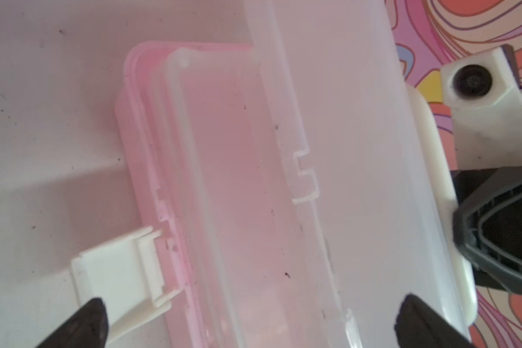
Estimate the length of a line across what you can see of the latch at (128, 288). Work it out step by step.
Real size ≈ 4.7 cm
Endpoints: (109, 241), (143, 324)
Size in pixels = sqrt((143 - 109)^2 + (324 - 241)^2) = 90 px
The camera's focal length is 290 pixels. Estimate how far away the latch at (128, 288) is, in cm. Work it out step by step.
Depth = focal length * real size / size in pixels = 290 * 4.7 / 90 = 15.1 cm
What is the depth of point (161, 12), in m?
0.300
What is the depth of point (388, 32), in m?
0.133
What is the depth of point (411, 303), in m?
0.089
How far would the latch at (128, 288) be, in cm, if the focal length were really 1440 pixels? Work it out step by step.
Depth = focal length * real size / size in pixels = 1440 * 4.7 / 90 = 75.2 cm
